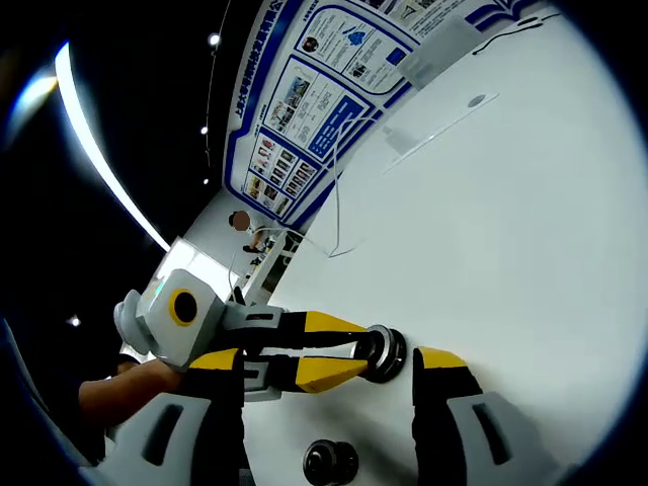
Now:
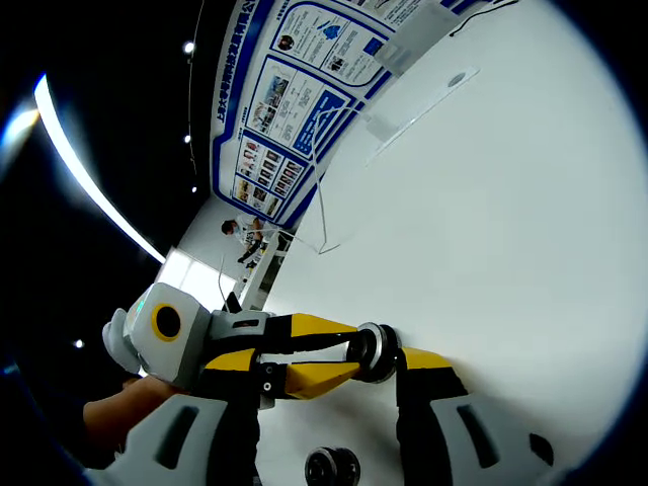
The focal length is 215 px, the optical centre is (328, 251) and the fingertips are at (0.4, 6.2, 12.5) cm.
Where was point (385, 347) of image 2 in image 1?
[392, 348]
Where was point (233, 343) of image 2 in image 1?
[243, 335]
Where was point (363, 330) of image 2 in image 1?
[373, 331]
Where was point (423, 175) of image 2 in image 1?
[438, 192]
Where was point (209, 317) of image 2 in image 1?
[223, 307]
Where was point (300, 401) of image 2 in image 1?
[306, 395]
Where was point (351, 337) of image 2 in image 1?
[360, 337]
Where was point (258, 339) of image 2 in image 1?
[271, 333]
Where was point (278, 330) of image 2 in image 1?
[292, 325]
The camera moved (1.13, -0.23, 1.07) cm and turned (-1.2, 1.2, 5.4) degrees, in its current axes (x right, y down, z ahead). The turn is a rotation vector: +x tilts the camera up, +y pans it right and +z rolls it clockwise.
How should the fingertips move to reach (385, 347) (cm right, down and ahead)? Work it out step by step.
Match in image 1: (392, 348)
Lens distortion: small
Without the rotation = (392, 348) rotated by (1.2, -1.2, -5.4) degrees = (395, 336)
Parallax in y = 336 - 347 = -11 px
Pixels from centre = 336 - 251 = 85 px
Depth = (focal length * move down - pixels from centre * move ahead) / parallax = (215 * (-0.23) - 85 * 1.07) / (-11) = (-49.45 - 90.95) / (-11) = -140.4 / (-11) = 12.8 cm
Right of the camera ~ 3.7 cm
Down from the camera ~ 6.3 cm
Offset = (right, down, depth) - fingertips = (3.7, 6.3, 12.8) - (0.4, 6.2, 12.5) = (3.3, 0.1, 0.3) cm
Between the fingers? maybe
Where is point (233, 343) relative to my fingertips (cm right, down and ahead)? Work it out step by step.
Match in image 1: (243, 335)
Lens distortion: too large to triangulate
Depth by eye ~ 14.5 cm
Right of the camera ~ -7.4 cm
Down from the camera ~ 7.2 cm
Offset = (right, down, depth) - fingertips = (-7.4, 7.2, 14.5) - (0.4, 6.2, 12.5) = (-7.8, 1.0, 2.0) cm
Between the fingers? no
